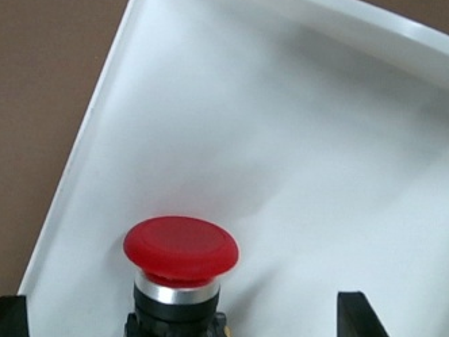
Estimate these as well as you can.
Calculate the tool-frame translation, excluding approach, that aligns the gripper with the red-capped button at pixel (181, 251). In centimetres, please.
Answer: 0.0 centimeters to the left, then 1.5 centimeters up.
